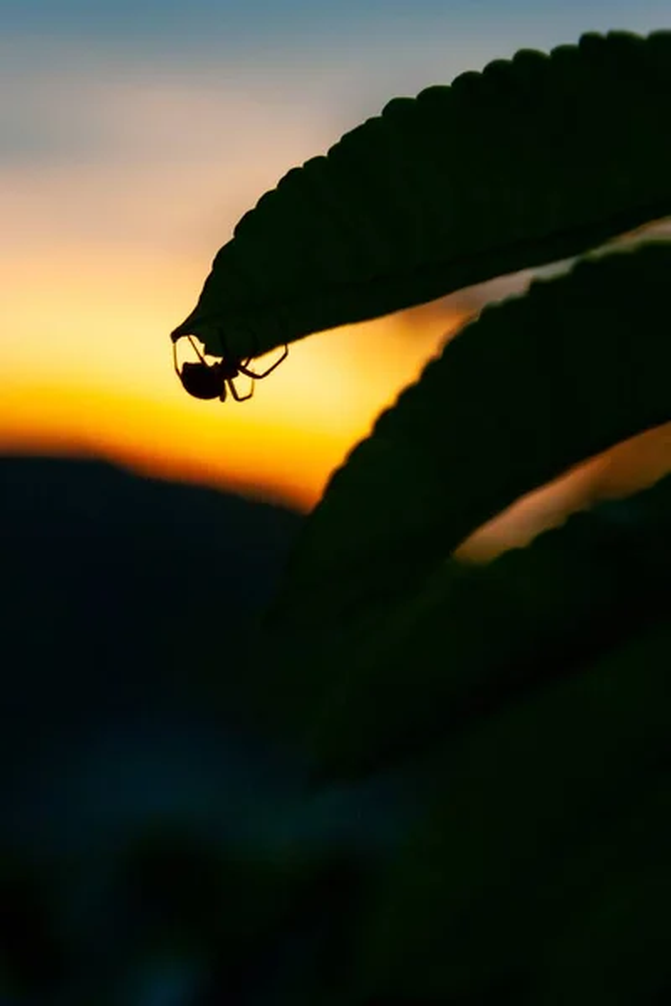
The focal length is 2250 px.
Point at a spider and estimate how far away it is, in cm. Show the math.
Location: (217, 376)
Opposite edges: (176, 374), (274, 369)
Size in pixels = √((274 - 176)² + (374 - 369)²) = 98 px
Physical size ≈ 1.1 cm
Depth = focal length · physical size / size in pixels = 2250 · 1.1 / 98 = 25.3 cm
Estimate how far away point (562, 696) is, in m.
0.168
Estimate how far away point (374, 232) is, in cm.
18.5
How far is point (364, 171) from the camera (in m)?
0.184
